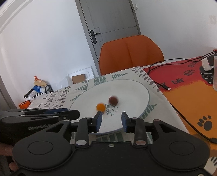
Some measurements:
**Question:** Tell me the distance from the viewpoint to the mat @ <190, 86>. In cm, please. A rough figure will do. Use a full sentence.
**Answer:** The image puts the mat @ <190, 86> at a depth of 25 cm.

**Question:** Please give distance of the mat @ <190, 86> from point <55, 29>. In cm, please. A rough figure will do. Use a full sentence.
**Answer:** Point <55, 29> lies at a distance from the mat @ <190, 86> of about 189 cm.

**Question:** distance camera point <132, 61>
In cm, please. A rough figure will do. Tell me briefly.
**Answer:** The depth of point <132, 61> is 73 cm.

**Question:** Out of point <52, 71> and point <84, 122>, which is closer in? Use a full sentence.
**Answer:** Weighing point <52, 71> against point <84, 122> for camera distance, the nearer is point <84, 122>.

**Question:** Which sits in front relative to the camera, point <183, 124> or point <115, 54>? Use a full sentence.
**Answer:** Looking at point <183, 124> and point <115, 54>, what sits nearer the lens is point <183, 124>.

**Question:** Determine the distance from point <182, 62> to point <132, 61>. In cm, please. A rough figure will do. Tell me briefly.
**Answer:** The straight-line distance between point <182, 62> and point <132, 61> is 39 cm.

